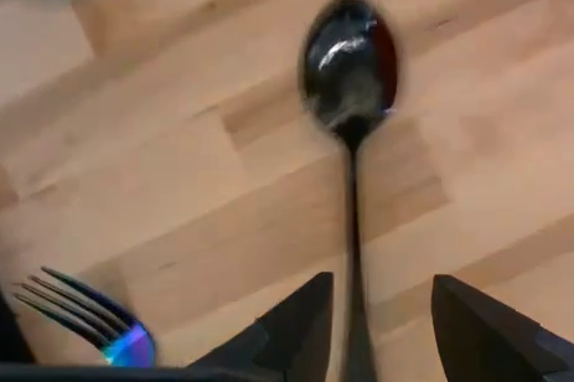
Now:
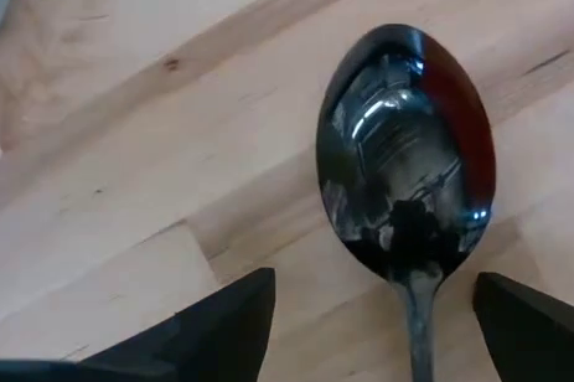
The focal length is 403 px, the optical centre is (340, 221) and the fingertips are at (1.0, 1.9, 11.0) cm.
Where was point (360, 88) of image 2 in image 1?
[326, 31]
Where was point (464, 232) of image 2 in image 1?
[379, 119]
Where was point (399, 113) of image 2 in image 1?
[349, 55]
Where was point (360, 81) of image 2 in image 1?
[326, 27]
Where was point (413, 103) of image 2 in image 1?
[358, 49]
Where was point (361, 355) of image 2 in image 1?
[320, 195]
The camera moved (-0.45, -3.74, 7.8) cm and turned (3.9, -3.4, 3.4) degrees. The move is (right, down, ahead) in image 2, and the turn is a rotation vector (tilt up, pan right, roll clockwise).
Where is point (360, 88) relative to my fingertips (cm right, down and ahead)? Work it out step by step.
In image 1: (326, 31)
Lens distortion: small, but there's too little parallax to triangulate reliably
Estimated depth: about 9.6 cm
Right of the camera = (x - centre x) * depth / focal length = (360 - 340) * 9.6 / 403 = 0.5 cm
Down from the camera = (y - centre y) * depth / focal length = (88 - 221) * 9.6 / 403 = -3.2 cm
From the fingertips = (right, down, depth) - fingertips = (0.5, -3.2, 9.6) - (1.0, 1.9, 11.0) = (-0.5, -5.1, -1.4) cm
Between the fingers? no
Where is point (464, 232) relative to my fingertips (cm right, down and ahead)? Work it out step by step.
In image 1: (379, 119)
Lens distortion: small
Without the rotation = (379, 119) rotated by (-3.9, 3.4, -3.4) degrees = (397, 144)
Parallax in y = 144 - 232 = -88 px
Pixels from centre = 144 - 221 = -77 px
Depth = (focal length * move down - pixels from centre * move ahead) / parallax = (403 * (-3.74) - (-77) * 7.8) / (-88) = (-1507.22 - (-600.6)) / (-88) = -906.62 / (-88) = 10.3 cm
Right of the camera = (x - centre x) * depth / focal length = (464 - 340) * 10.3 / 403 = 3.2 cm
Down from the camera = (y - centre y) * depth / focal length = (232 - 221) * 10.3 / 403 = 0.3 cm
From the fingertips = (right, down, depth) - fingertips = (3.2, 0.3, 10.3) - (1.0, 1.9, 11.0) = (2.2, -1.6, -0.7) cm
Between the fingers? maybe
